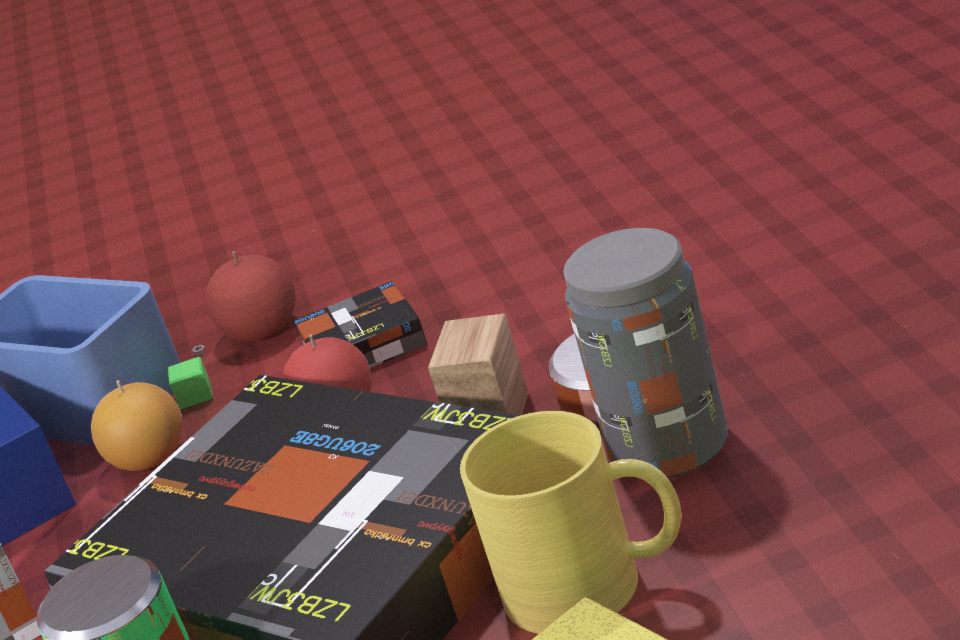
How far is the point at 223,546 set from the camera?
1.109 meters

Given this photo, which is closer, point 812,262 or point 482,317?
point 482,317

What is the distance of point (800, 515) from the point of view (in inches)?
42.53

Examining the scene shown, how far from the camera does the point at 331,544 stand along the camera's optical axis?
3.546ft

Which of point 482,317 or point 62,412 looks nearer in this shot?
point 482,317

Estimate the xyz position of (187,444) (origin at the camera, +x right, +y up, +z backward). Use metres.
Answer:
(-0.203, -0.087, -1.226)

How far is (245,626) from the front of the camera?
1.034 metres

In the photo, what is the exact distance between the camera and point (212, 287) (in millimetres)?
1426

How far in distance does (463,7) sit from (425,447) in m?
0.966

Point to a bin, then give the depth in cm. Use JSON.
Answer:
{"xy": [89, 366], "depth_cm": 133.6}

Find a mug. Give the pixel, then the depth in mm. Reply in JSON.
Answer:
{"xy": [559, 522], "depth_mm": 1003}

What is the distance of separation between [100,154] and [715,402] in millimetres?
980

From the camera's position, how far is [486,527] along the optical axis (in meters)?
1.023

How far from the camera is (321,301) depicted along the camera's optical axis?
1483 mm

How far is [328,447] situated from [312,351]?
0.419 ft

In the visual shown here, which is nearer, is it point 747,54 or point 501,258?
point 501,258

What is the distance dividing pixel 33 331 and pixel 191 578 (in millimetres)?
456

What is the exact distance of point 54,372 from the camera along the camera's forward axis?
1.347m

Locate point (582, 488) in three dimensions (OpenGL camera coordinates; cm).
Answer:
(5.8, -9.6, -100.1)
